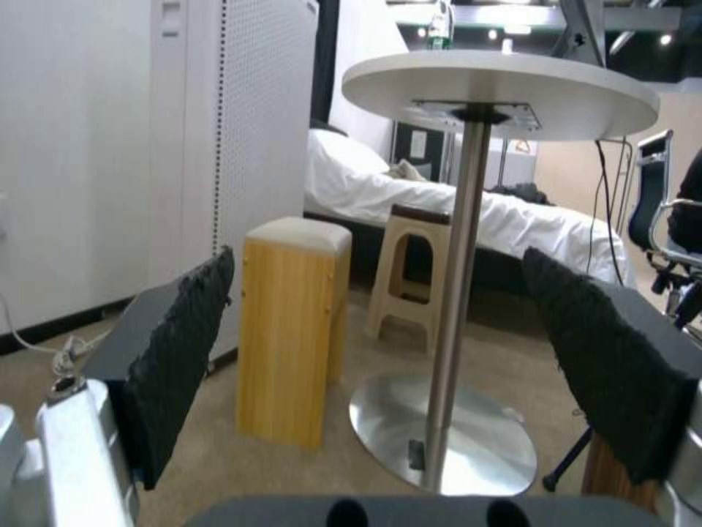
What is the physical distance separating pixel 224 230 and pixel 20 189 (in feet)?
2.08

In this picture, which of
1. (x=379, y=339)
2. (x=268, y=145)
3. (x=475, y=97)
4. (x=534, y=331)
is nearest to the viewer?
(x=475, y=97)

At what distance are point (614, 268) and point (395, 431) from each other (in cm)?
125.3

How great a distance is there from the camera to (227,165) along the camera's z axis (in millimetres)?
1049

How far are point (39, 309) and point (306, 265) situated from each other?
3.254 feet

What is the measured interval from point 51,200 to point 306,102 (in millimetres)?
892

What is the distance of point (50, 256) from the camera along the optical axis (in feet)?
3.90

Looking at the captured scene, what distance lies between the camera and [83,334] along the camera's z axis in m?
1.28

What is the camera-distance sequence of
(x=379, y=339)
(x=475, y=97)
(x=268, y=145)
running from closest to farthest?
(x=475, y=97), (x=268, y=145), (x=379, y=339)

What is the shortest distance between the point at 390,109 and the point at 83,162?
3.532 feet

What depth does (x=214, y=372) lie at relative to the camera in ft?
3.85

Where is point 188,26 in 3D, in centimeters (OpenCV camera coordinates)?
(-45.6, -49.2, 98.5)

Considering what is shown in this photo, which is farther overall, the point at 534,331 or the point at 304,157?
the point at 534,331

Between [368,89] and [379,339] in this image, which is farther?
[379,339]

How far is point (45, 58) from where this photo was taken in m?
1.09

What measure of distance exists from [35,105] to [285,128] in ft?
2.48

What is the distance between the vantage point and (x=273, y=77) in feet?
3.84

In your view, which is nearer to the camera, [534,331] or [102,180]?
[102,180]

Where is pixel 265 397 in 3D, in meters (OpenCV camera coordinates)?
(-0.224, 0.264, 0.923)

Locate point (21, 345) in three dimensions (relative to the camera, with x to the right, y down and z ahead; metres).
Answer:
(-1.064, 0.200, 1.139)

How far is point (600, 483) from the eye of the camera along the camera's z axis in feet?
2.18

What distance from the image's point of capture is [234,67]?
3.322 feet

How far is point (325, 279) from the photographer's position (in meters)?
0.86
